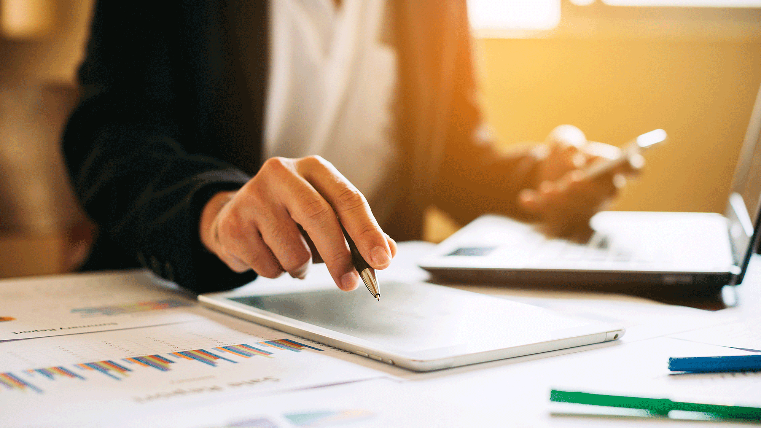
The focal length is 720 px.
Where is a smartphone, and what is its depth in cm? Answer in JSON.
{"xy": [628, 154], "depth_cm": 74.1}
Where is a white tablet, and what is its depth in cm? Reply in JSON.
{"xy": [417, 324], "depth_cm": 42.4}
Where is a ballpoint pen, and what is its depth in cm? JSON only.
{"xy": [363, 267], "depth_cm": 44.2}
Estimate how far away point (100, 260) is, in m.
0.843
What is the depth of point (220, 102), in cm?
90.5
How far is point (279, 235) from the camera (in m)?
0.493
